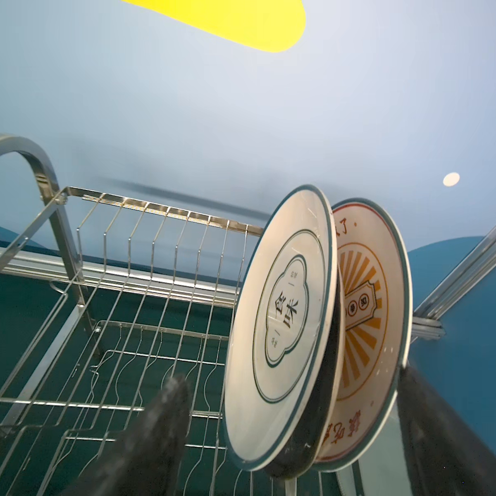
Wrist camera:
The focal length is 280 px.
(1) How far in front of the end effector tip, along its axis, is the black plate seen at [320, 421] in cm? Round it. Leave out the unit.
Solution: 4
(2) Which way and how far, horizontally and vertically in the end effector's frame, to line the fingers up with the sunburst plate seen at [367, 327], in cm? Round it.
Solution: right: 6 / down: 6
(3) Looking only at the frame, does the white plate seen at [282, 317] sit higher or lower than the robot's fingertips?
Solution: higher
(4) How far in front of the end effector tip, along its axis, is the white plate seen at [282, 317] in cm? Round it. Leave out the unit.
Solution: 13
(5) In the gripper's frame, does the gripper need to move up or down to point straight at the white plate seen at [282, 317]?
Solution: down
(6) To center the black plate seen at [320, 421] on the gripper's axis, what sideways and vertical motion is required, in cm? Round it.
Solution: right: 2 / down: 8
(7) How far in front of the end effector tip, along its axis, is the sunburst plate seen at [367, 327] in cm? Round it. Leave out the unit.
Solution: 10
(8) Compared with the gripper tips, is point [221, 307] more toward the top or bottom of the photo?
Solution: top
